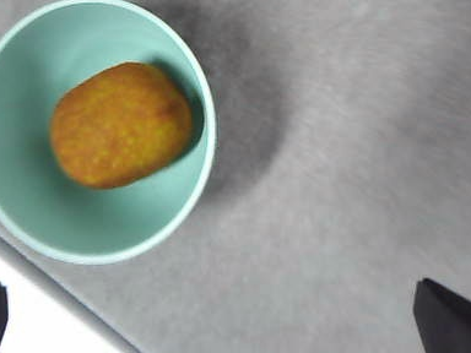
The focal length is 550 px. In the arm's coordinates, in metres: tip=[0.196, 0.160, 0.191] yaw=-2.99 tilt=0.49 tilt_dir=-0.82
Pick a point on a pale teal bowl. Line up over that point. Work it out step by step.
Pale teal bowl: pixel (76, 37)
Going straight down, the gripper lands at: (303, 233)
Error right in the image ≈ -0.106 m
Error up in the image ≈ 0.096 m
Image right, in the arm's axes = (cos(yaw), sin(yaw)) = (cos(-2.99), sin(-2.99)) = (-0.989, -0.151)
Image up, in the arm's axes = (-sin(yaw), cos(yaw)) = (0.151, -0.989)
Move = error right × image right + error up × image up = -0.106 × (-0.989, -0.151) + 0.096 × (0.151, -0.989) = (0.119, -0.079) m
New position = tip + move = (0.196, 0.160) + (0.119, -0.079) = (0.315, 0.081) m
Length of the move = √(0.119² + (-0.079)²) = 0.143 m
Lined up already (within 0.02 m)? 0.143 ≥ 0.02, so no
